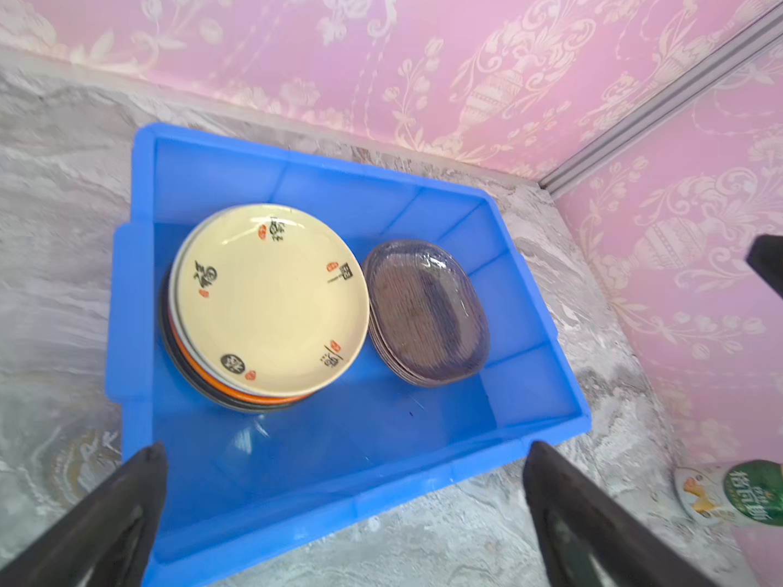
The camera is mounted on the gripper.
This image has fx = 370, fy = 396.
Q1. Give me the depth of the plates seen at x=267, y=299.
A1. about 30.4cm

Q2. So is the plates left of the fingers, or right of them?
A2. left

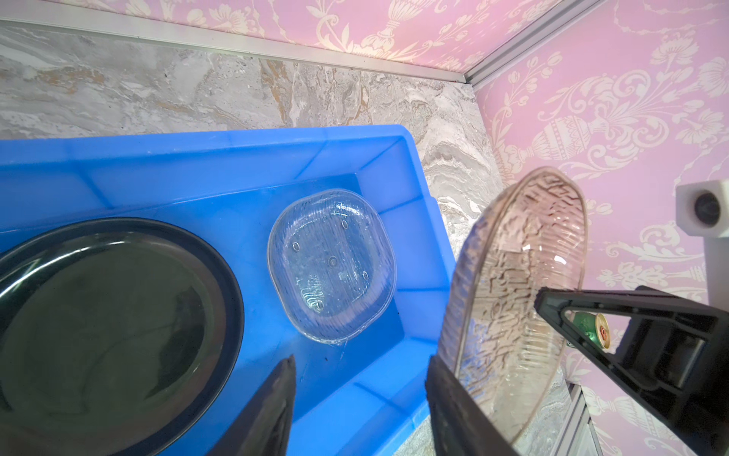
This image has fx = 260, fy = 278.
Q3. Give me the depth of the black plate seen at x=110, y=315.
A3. about 17.4cm

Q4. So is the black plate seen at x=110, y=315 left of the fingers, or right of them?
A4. left

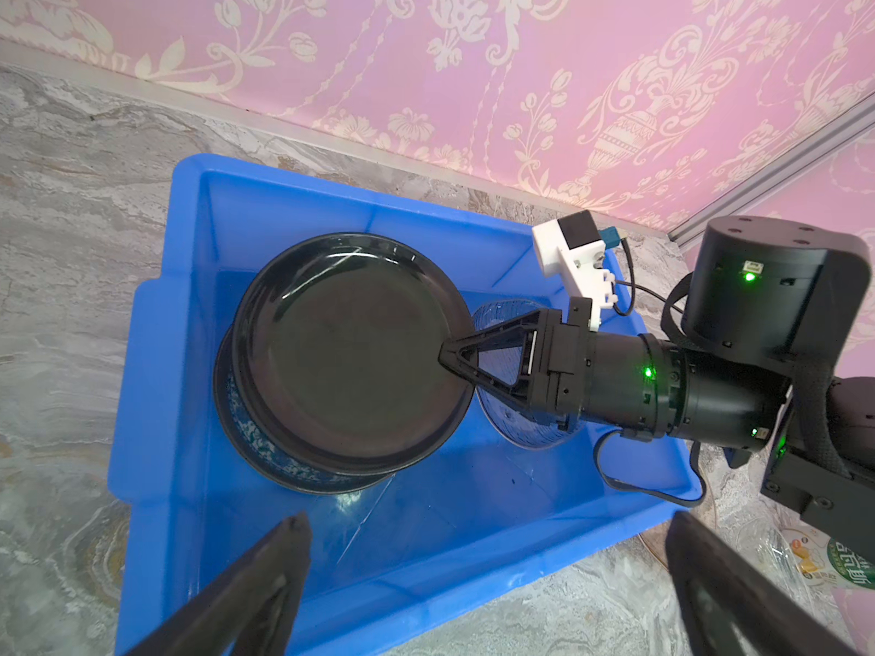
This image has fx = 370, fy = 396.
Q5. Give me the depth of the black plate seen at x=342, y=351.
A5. about 24.5cm

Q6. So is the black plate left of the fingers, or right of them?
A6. left

